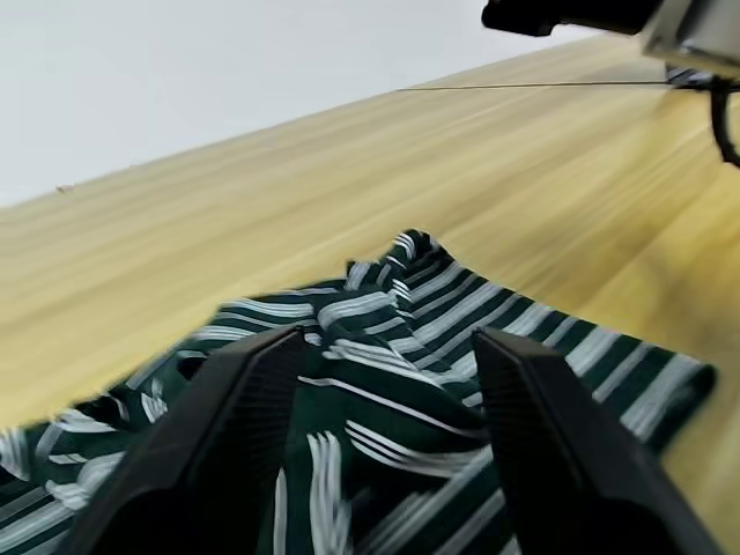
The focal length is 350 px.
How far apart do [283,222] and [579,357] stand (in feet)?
1.001

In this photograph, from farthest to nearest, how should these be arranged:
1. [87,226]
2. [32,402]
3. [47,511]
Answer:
[87,226], [32,402], [47,511]

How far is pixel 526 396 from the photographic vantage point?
0.217 feet

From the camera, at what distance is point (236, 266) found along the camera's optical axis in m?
0.312

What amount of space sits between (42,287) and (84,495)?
282 millimetres

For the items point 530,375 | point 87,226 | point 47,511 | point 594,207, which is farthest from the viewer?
point 87,226

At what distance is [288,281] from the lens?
279 millimetres

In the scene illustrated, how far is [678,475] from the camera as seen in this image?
139 millimetres

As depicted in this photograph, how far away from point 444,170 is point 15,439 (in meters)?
0.434

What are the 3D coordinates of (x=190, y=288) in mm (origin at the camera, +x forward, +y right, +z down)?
(294, -156, -10)

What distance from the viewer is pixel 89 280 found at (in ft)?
1.096

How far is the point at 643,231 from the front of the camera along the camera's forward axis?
0.262 m

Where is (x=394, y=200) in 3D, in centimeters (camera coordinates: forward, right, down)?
(37.7, 2.1, -10.7)

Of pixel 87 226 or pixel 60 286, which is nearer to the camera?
pixel 60 286

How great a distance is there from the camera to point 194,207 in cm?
44.9

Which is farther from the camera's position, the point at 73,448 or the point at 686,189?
the point at 686,189

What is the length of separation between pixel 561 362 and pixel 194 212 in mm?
468

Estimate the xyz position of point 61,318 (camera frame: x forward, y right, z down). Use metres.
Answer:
(0.288, -0.259, 0.015)

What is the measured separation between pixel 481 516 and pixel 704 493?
89 mm

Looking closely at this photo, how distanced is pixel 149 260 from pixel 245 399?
350 mm

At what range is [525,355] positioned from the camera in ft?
0.239

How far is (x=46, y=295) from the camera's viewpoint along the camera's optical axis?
32.3cm

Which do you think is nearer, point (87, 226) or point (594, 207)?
point (594, 207)
